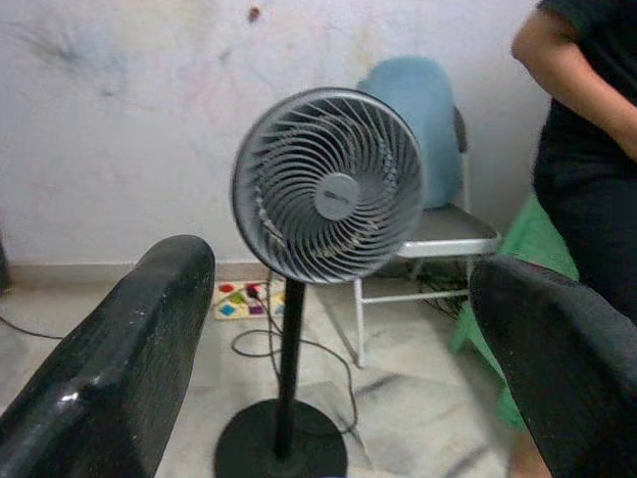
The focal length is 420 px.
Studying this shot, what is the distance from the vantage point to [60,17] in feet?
3.315

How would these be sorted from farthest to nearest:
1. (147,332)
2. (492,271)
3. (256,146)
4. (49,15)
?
(49,15)
(256,146)
(492,271)
(147,332)

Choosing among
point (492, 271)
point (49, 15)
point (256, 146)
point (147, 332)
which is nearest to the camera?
point (147, 332)

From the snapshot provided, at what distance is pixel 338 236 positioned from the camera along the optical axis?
1.930 ft

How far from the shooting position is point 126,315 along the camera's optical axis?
0.064 meters

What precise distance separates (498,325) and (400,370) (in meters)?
1.158

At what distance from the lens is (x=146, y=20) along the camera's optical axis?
41.63 inches

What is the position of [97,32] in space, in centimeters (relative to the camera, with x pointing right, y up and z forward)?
(-55.7, 52.2, 104.3)

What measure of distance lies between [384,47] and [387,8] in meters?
0.102

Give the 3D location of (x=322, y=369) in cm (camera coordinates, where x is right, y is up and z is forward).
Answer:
(1.0, -35.7, 113.8)

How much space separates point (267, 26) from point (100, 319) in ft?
4.036

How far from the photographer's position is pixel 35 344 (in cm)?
106.8

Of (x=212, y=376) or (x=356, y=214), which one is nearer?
(x=356, y=214)

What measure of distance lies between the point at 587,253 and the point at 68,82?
4.187 ft

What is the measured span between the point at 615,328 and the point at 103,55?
1267mm

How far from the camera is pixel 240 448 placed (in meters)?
0.877

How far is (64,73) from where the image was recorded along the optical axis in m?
1.063

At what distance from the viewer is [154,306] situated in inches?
2.62

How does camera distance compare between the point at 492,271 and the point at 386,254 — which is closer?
the point at 492,271

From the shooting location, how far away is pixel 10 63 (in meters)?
1.026

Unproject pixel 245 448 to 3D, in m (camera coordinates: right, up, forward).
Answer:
(-0.155, -0.445, 0.878)

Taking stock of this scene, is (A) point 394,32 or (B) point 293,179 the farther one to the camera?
(A) point 394,32

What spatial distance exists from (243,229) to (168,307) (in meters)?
0.475
